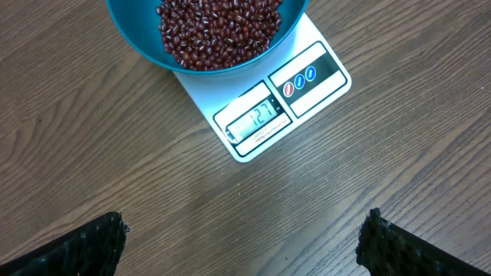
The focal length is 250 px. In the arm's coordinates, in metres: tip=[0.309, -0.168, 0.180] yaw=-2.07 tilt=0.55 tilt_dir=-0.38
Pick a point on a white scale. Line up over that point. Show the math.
White scale: pixel (258, 100)
Where the gripper would land: (257, 183)
Offset right in the picture ~ 0.000 m
Offset up in the picture ~ 0.089 m
Picture right, in the arm's axes = (cos(yaw), sin(yaw)) = (cos(-2.07), sin(-2.07)) = (-0.479, -0.878)
Picture up, in the arm's axes = (-sin(yaw), cos(yaw)) = (0.878, -0.479)
Move = offset right * picture right + offset up * picture up = 0.000 * (-0.479, -0.878) + 0.089 * (0.878, -0.479) = (0.078, -0.043) m
New position = tip + move = (0.309, -0.168) + (0.078, -0.043) = (0.387, -0.211) m
Distance to move = sqrt(0.078**2 + (-0.043)**2) = 0.089 m
Already lined up (within 0.02 m)? 0.089 >= 0.02, so no
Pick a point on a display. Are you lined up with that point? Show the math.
Display: pixel (255, 119)
Where the gripper would land: (257, 183)
Offset right in the picture ~ -0.002 m
Offset up in the picture ~ 0.069 m
Picture right, in the arm's axes = (cos(yaw), sin(yaw)) = (cos(-2.07), sin(-2.07)) = (-0.479, -0.878)
Picture up, in the arm's axes = (-sin(yaw), cos(yaw)) = (0.878, -0.479)
Move = offset right * picture right + offset up * picture up = -0.002 * (-0.479, -0.878) + 0.069 * (0.878, -0.479) = (0.062, -0.031) m
New position = tip + move = (0.309, -0.168) + (0.062, -0.031) = (0.371, -0.199) m
Distance to move = sqrt(0.062**2 + (-0.031)**2) = 0.069 m
Lined up (within 0.02 m)? 0.069 >= 0.02, so no
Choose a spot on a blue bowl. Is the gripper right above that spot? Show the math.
Blue bowl: pixel (135, 16)
Where the gripper would land: (257, 183)
Offset right in the picture ~ -0.110 m
Offset up in the picture ~ 0.154 m
Picture right, in the arm's axes = (cos(yaw), sin(yaw)) = (cos(-2.07), sin(-2.07)) = (-0.479, -0.878)
Picture up, in the arm's axes = (-sin(yaw), cos(yaw)) = (0.878, -0.479)
Move = offset right * picture right + offset up * picture up = -0.110 * (-0.479, -0.878) + 0.154 * (0.878, -0.479) = (0.188, 0.023) m
New position = tip + move = (0.309, -0.168) + (0.188, 0.023) = (0.497, -0.145) m
Distance to move = sqrt(0.188**2 + 0.023**2) = 0.189 m
Lined up (within 0.02 m)? 0.189 >= 0.02, so no
